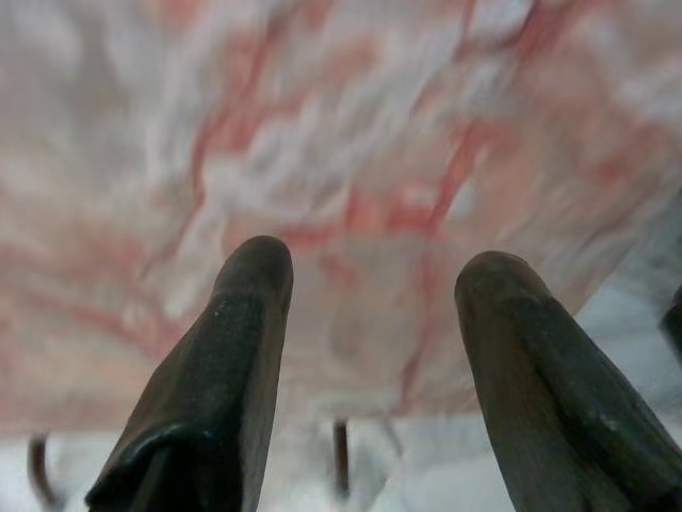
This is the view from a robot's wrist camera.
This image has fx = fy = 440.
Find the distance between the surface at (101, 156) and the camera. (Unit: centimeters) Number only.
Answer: 22.1
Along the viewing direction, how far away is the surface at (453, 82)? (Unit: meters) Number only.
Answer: 0.205
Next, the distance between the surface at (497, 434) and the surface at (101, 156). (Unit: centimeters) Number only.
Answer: 22.7
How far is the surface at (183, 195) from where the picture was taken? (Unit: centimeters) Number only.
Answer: 24.6
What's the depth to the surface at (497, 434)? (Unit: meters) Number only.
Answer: 0.083
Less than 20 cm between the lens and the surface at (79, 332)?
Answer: no
